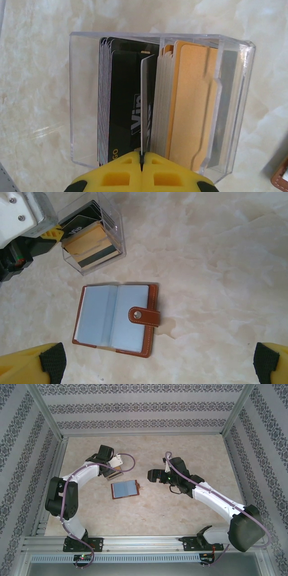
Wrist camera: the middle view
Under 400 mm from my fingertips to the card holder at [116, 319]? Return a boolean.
true
